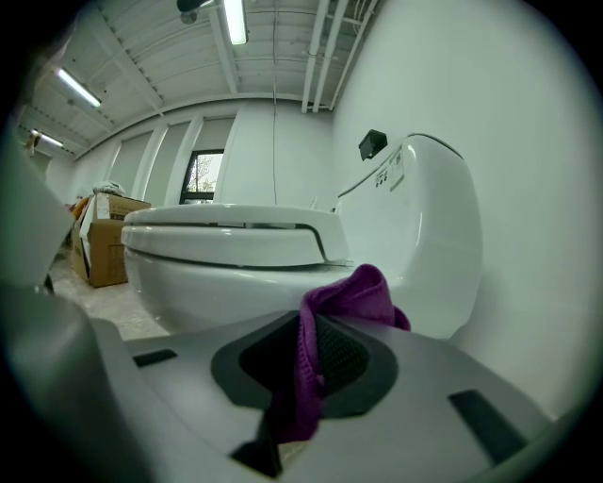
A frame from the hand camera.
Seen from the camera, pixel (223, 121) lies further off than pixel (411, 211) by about 1.70 m.
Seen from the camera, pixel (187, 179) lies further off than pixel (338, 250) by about 1.65 m.
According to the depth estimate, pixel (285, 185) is 1.76 m from the camera.
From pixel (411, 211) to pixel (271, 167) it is 1.95 m.
